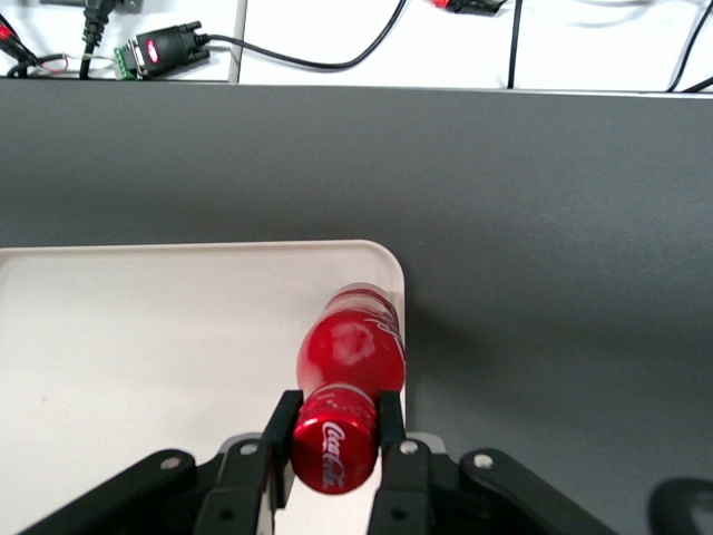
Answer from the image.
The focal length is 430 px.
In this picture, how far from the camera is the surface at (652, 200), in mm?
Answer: 320 mm
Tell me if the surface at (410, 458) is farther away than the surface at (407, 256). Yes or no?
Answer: no
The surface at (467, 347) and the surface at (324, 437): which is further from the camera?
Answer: the surface at (467, 347)
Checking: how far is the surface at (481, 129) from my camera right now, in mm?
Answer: 341 mm
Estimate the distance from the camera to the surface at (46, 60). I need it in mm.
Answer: 394 mm
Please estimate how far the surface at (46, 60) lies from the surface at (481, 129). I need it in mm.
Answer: 399 mm
